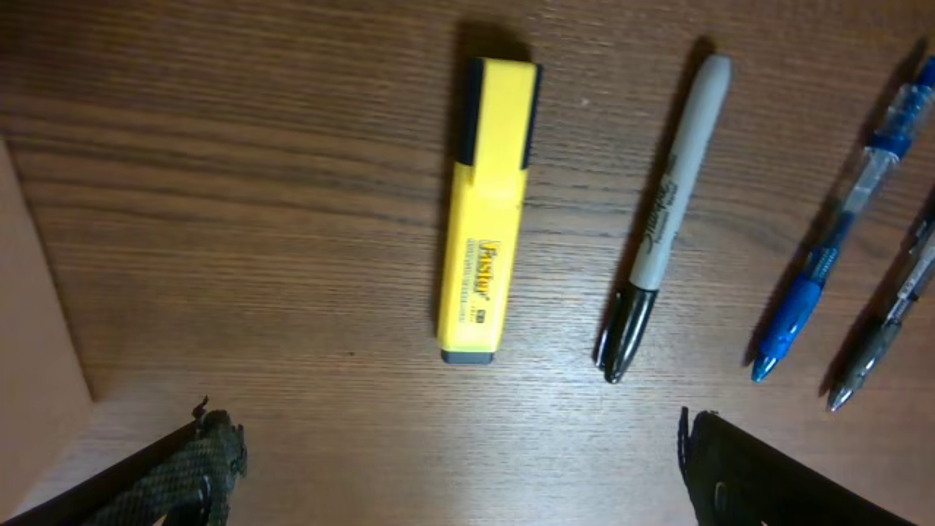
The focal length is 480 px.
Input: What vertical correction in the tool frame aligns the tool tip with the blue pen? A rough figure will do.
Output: On the wrist cam picture, the blue pen is away from where the fingers aim, vertically, by 4 cm up.
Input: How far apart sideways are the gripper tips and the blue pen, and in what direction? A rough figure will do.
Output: Compared with the fingertips, the blue pen sits off to the side by 16 cm to the right.
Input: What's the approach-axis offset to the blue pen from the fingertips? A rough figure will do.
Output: Ignoring sideways offset, the blue pen is ahead of the fingertips along the tool axis by 11 cm.
